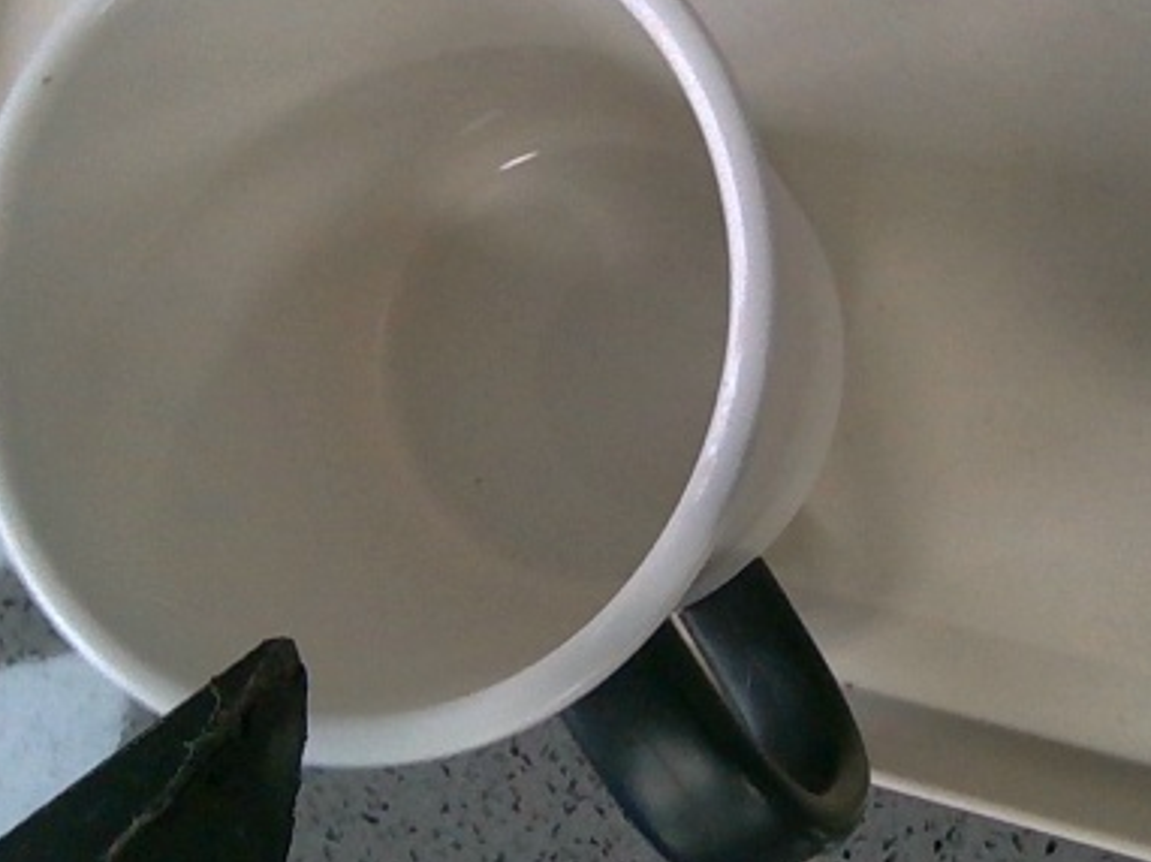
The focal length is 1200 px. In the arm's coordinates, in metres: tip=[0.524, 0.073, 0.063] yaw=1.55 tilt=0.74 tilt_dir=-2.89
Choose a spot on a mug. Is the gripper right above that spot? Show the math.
Mug: pixel (399, 308)
Spot straight below the gripper: (892, 662)
Gap right in the picture ≈ -0.086 m
Gap up in the picture ≈ 0.060 m
Picture right, in the arm's axes = (cos(yaw), sin(yaw)) = (cos(1.55), sin(1.55)) = (0.021, 1.000)
Picture up, in the arm's axes = (-sin(yaw), cos(yaw)) = (-1.000, 0.021)
Move = gap right * picture right + gap up * picture up = -0.086 * (0.021, 1.000) + 0.060 * (-1.000, 0.021) = (-0.062, -0.085) m
Target = tip + move = (0.524, 0.073) + (-0.062, -0.085) = (0.462, -0.012) m
Length of the move = sqrt((-0.062)^2 + (-0.085)^2) = 0.105 m
Lined up (within 0.02 m)? 0.105 >= 0.02, so no
